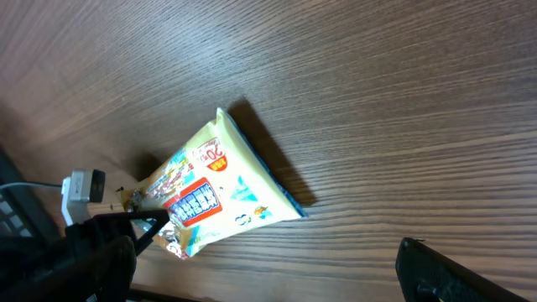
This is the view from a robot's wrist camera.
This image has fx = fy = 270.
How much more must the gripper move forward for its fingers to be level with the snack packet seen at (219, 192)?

0.178 m.

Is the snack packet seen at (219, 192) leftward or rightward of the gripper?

Left.

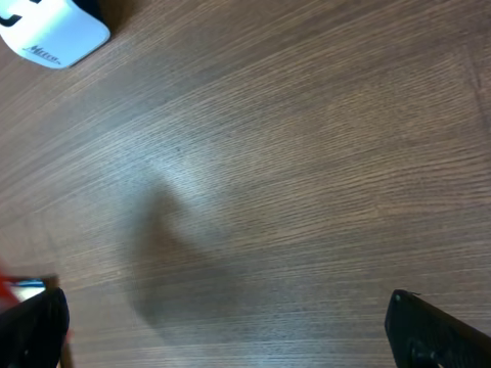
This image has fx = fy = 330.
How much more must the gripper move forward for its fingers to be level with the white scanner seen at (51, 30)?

0.253 m.

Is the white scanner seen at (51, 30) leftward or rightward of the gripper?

Left.

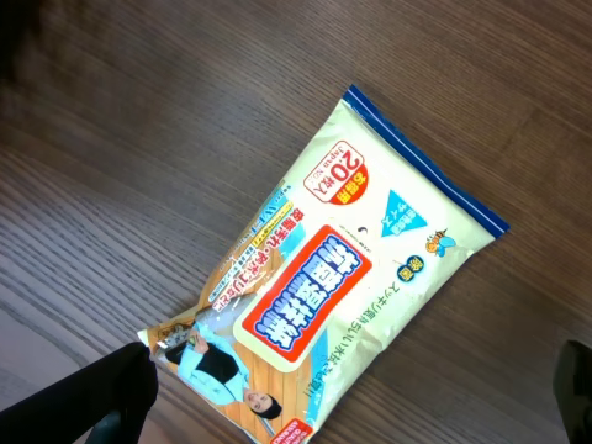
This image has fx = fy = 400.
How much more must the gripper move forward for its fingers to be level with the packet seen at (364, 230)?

0.156 m.

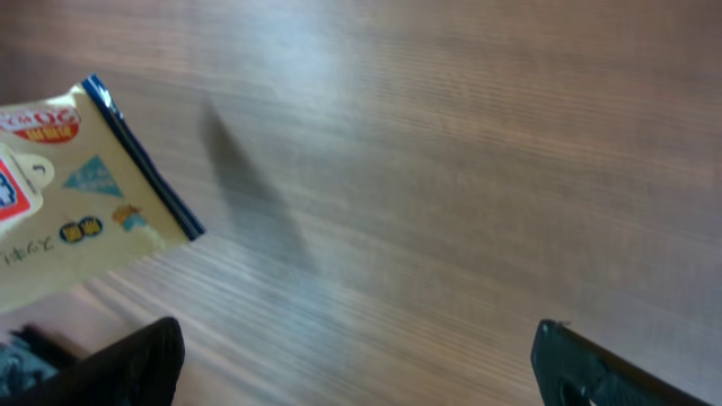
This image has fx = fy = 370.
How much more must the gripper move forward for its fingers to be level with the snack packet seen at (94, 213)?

0.129 m.

